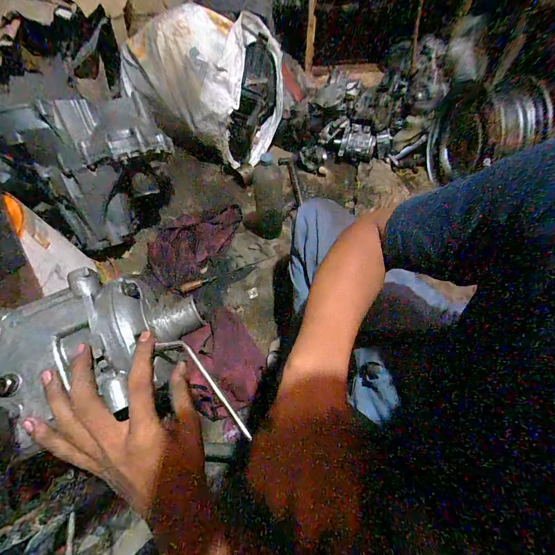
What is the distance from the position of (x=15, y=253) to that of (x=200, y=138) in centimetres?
70.5

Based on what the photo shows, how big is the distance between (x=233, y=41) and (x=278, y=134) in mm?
332

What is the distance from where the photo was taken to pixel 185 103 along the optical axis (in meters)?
1.023

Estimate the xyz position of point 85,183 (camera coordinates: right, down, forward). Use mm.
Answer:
(-523, -257, 802)

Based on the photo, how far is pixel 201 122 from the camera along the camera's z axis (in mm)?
1054

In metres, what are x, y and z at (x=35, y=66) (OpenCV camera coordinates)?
(-0.819, -0.714, 0.998)

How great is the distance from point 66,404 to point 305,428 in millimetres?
298

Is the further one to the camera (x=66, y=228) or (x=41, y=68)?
(x=41, y=68)

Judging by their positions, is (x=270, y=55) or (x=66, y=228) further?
(x=270, y=55)

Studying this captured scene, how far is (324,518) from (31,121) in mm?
960

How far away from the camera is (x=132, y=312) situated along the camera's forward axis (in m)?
0.294

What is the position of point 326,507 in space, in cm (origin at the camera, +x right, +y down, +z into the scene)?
(5.9, 27.4, 35.1)

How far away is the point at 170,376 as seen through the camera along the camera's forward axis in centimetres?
30.0

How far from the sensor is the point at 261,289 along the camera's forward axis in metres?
0.938

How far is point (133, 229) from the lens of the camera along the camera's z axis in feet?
3.115

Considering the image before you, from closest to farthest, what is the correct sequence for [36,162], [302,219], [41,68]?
[302,219] → [36,162] → [41,68]

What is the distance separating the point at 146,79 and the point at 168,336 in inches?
43.62

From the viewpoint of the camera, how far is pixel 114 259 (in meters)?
0.979

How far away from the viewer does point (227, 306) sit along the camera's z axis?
894mm

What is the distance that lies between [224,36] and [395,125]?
68.4cm

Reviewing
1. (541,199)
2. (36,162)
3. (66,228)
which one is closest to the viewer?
(541,199)

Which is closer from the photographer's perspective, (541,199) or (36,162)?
(541,199)

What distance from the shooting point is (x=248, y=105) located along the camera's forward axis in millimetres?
1057
